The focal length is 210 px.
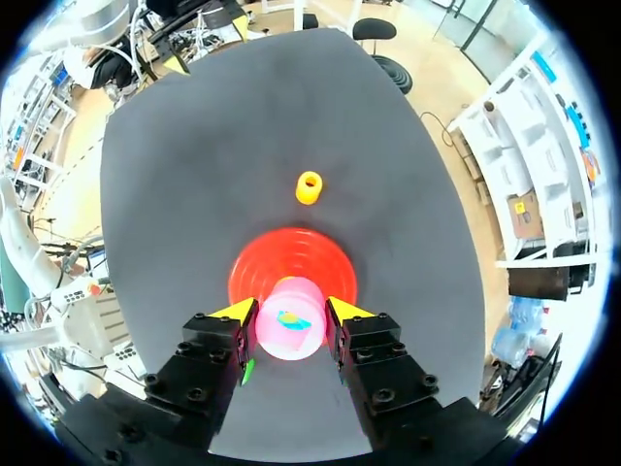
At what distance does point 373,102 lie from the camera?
0.31m

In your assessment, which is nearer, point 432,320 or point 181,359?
point 181,359

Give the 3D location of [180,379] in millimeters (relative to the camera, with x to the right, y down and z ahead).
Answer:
(-42, 55, 49)

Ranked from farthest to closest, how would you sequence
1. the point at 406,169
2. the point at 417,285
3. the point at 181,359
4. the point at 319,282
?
the point at 406,169, the point at 417,285, the point at 319,282, the point at 181,359

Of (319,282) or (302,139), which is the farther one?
(302,139)

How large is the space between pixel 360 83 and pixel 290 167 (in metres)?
0.24

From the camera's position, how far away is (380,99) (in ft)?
1.02

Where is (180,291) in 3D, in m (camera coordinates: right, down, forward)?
(-0.182, 0.100, 0.269)

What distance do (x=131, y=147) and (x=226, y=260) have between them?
0.33m

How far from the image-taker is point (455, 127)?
3.366ft

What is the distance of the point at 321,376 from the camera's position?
0.825ft

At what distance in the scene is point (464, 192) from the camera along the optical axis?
3.417 feet

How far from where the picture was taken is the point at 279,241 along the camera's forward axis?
10.12 inches

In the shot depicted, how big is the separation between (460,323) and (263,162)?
0.45 metres

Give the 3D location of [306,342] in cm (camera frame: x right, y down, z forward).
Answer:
(0.4, 5.4, 8.6)

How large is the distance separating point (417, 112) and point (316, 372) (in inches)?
62.25

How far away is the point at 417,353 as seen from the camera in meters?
0.25

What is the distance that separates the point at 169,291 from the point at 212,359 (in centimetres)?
27.0

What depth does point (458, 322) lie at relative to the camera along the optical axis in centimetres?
25.9

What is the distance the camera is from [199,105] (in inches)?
12.18

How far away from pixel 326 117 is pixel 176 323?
418 millimetres

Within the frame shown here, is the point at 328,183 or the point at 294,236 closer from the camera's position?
the point at 294,236

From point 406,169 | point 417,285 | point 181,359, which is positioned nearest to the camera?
point 181,359
